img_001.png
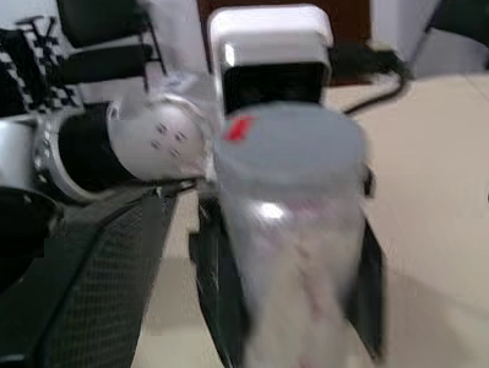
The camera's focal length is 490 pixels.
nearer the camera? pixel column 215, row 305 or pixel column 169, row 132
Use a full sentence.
Weighing pixel column 215, row 305 against pixel column 169, row 132 for camera distance, the nearer is pixel column 215, row 305.
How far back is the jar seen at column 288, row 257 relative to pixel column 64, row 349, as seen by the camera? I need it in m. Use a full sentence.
The offset in depth of the jar seen at column 288, row 257 relative to pixel column 64, row 349 is 0.091 m.
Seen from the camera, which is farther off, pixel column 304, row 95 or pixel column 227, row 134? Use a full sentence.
Out of pixel column 304, row 95 and pixel column 227, row 134, the one further from the camera is pixel column 304, row 95.
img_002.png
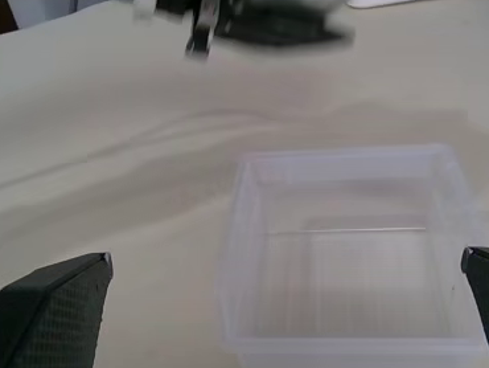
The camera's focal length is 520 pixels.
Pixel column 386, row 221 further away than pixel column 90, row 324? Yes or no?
Yes.
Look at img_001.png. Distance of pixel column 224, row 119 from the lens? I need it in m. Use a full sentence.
The image puts pixel column 224, row 119 at a depth of 0.210 m.
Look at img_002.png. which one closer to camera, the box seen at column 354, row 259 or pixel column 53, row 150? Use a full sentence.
Out of the box seen at column 354, row 259 and pixel column 53, row 150, closest to the camera is the box seen at column 354, row 259.
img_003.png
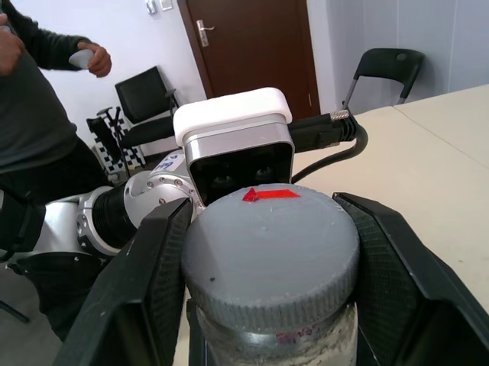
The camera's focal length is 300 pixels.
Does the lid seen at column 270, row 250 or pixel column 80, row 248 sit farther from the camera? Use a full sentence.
For the lid seen at column 270, row 250 versus pixel column 80, row 248, the deeper object is pixel column 80, row 248.
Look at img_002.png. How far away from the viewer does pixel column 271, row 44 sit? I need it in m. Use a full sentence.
The camera is separated from pixel column 271, row 44 by 0.279 m.
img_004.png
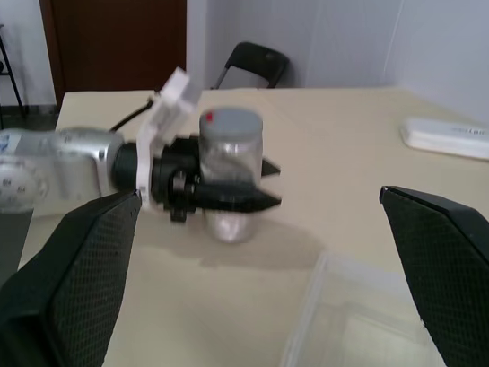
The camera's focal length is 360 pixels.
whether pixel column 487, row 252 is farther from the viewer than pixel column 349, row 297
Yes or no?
No.
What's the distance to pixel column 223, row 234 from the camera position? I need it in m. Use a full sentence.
From the lens, pixel column 223, row 234 is about 0.327 m away.
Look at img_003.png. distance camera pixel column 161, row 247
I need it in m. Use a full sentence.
The estimated depth of pixel column 161, row 247 from the camera is 0.066 m.
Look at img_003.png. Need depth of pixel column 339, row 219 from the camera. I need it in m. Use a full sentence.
The distance from the camera to pixel column 339, row 219 is 0.079 m.
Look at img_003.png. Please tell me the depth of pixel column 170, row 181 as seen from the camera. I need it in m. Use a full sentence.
The z-distance from the camera to pixel column 170, row 181 is 0.222 m.
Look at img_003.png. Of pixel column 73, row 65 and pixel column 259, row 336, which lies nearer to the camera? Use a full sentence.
Depth-wise, of pixel column 73, row 65 and pixel column 259, row 336, the nearer is pixel column 259, row 336.
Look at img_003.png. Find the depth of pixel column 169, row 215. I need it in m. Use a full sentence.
Measured from the camera, pixel column 169, row 215 is 0.079 m away.
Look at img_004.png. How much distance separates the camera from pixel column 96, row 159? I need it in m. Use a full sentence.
The distance between the camera and pixel column 96, row 159 comes out to 0.271 m.
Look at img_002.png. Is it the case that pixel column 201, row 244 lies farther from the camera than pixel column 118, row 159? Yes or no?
No.
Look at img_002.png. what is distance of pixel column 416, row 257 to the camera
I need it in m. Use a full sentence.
Pixel column 416, row 257 is at a depth of 0.260 m.
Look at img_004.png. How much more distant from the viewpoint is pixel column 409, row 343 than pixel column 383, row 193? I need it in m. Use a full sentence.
Relative to the camera, pixel column 409, row 343 is deeper than pixel column 383, row 193 by 0.161 m.
